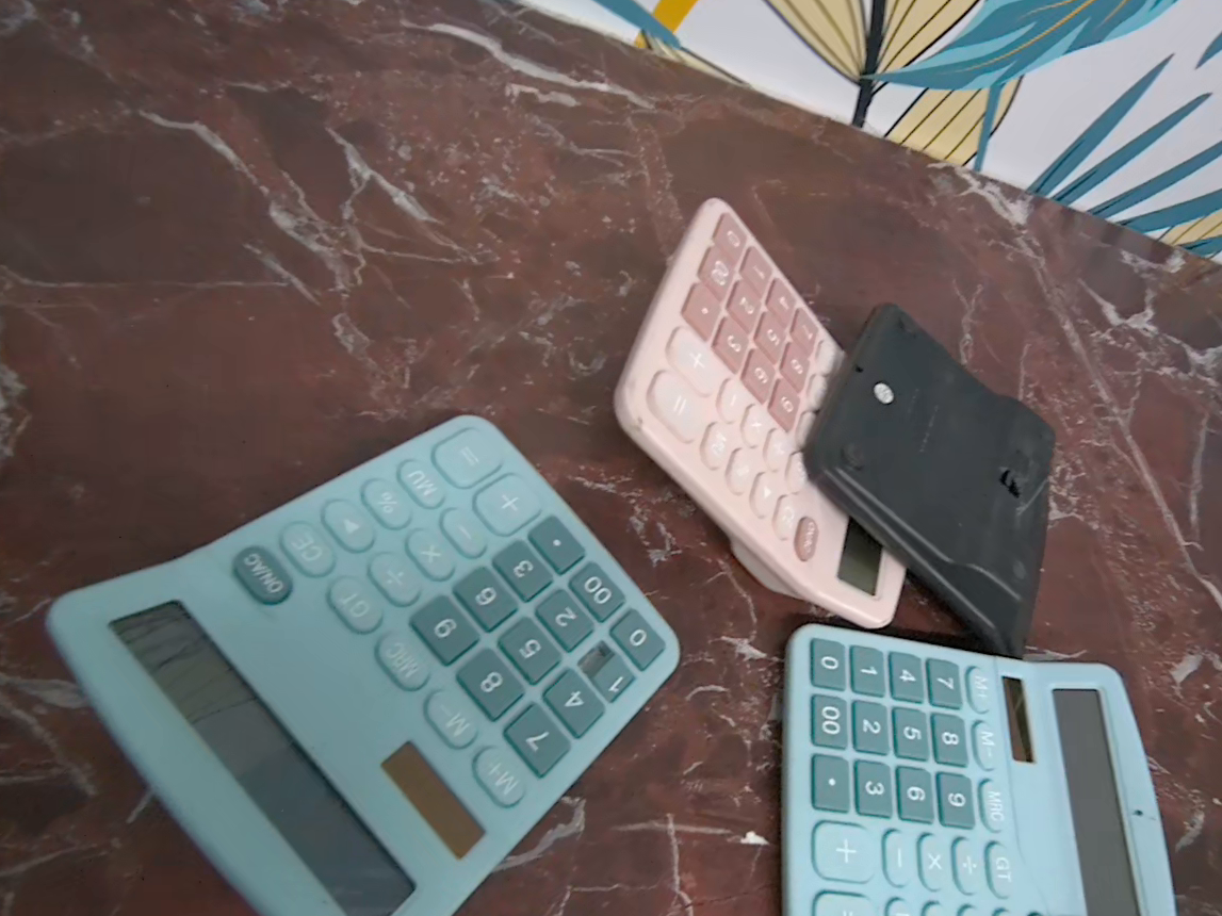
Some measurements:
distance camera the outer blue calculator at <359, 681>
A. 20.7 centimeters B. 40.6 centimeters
A
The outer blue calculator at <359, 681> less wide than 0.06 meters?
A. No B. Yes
A
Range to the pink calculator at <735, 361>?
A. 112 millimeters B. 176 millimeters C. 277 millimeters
C
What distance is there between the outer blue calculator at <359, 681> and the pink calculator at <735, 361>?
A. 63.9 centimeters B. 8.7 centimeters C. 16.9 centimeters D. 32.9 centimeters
C
